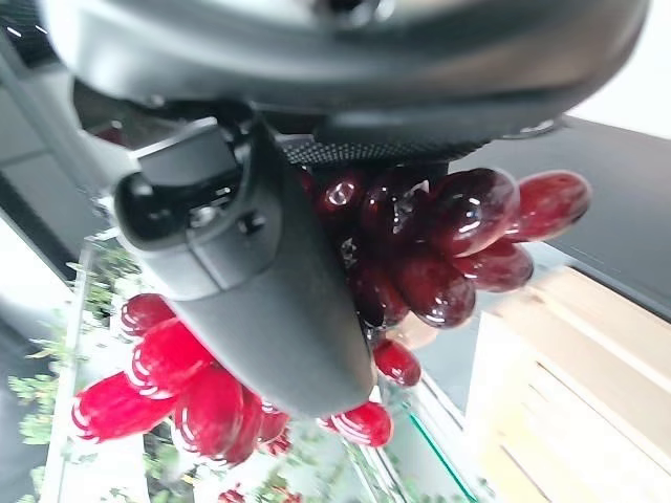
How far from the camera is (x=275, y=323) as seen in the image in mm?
69

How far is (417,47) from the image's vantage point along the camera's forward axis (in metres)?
0.046

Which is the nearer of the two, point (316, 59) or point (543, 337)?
point (316, 59)

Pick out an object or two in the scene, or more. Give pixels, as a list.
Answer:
- grapes (440, 241)

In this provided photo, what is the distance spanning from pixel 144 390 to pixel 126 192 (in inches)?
2.49

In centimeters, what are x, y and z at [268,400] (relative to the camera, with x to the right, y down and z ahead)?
(-1.8, 3.8, 8.6)

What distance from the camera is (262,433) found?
0.392ft

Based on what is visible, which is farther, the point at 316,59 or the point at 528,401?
the point at 528,401

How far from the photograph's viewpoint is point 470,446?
0.573 metres

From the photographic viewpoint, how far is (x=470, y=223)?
9.4cm

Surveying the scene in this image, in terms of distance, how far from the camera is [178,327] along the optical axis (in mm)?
98

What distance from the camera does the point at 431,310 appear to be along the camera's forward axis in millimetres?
100

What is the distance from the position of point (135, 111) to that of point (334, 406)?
0.083 m

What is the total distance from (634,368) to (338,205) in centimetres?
34.4

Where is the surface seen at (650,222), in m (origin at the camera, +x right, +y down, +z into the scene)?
(0.394, -0.045, 0.395)

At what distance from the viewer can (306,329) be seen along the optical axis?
7.4cm

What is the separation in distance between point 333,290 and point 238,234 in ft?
0.098

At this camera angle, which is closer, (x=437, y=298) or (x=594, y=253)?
(x=437, y=298)
